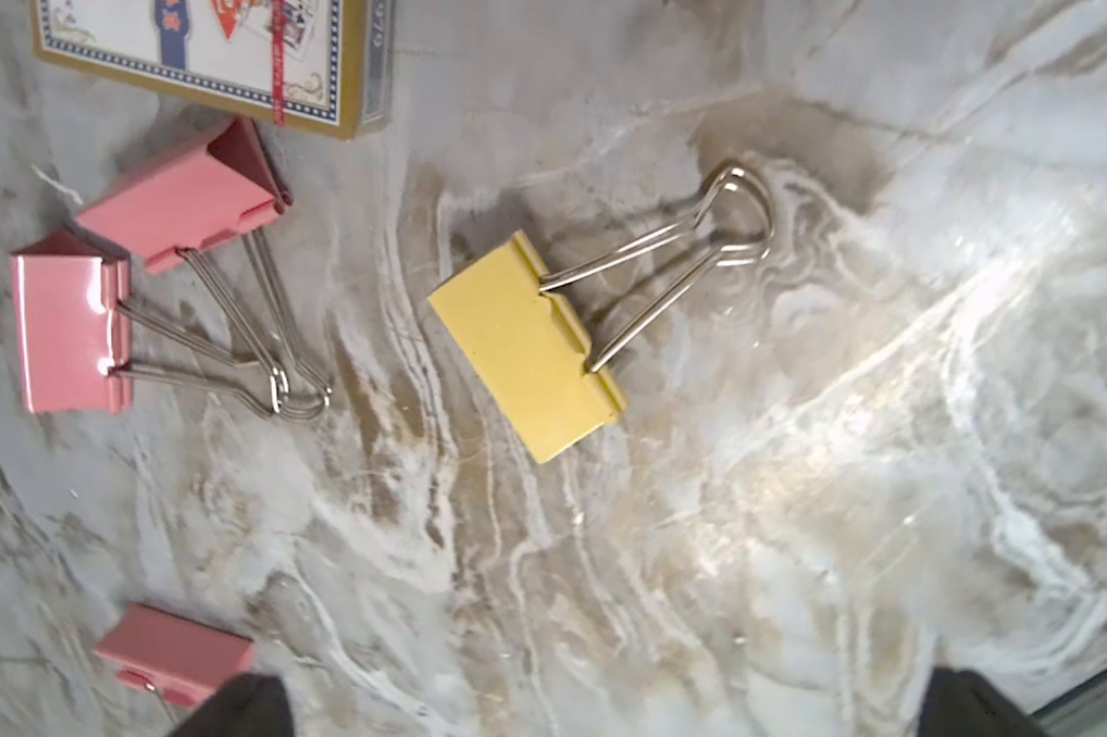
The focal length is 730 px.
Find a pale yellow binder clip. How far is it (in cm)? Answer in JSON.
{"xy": [506, 312], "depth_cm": 18.0}
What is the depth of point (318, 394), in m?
0.222
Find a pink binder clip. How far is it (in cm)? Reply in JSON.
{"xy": [172, 657], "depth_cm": 25.8}
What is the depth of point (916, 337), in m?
0.177
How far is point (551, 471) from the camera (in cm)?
21.3
